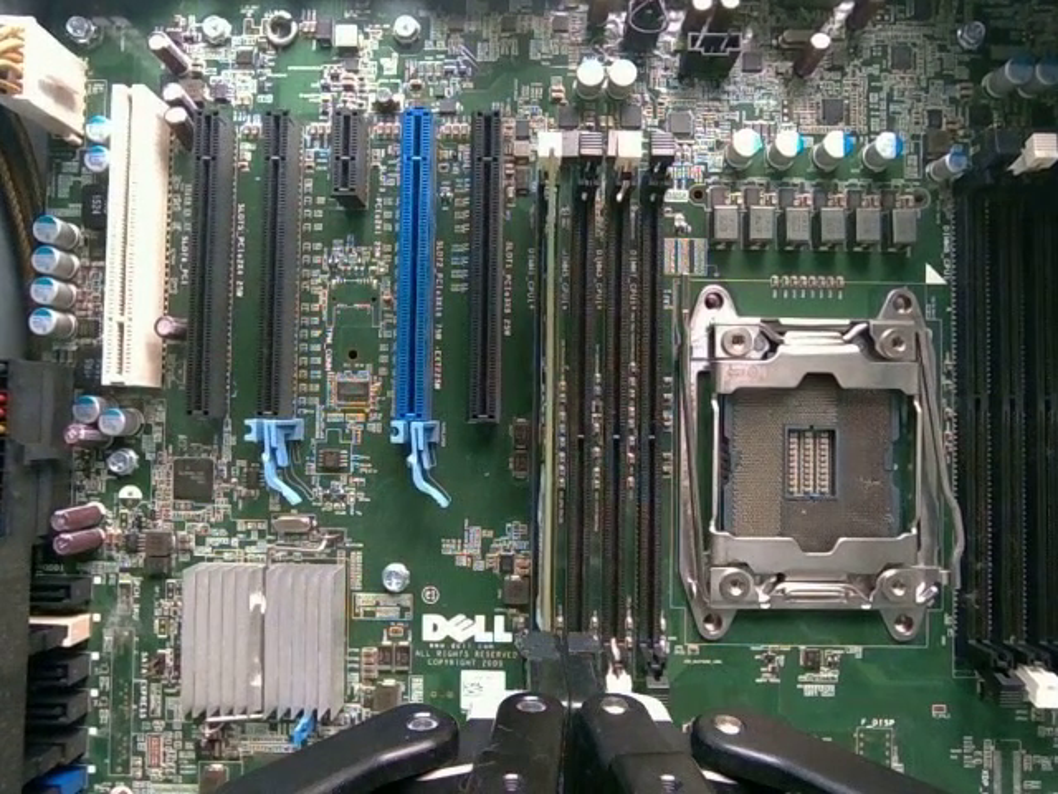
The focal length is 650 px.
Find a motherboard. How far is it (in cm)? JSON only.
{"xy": [465, 561], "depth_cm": 19.3}
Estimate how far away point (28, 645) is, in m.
0.171
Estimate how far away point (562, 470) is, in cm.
19.2
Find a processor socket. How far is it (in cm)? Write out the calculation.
Pixel: (817, 455)
Edges: (813, 320), (813, 609)
Apparent size = 609 - 320 = 289 px
Physical size ≈ 8.4 cm
Distance = focal length × physical size / apparent size = 650 × 8.4 / 289 = 18.9 cm
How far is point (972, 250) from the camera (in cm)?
19.2
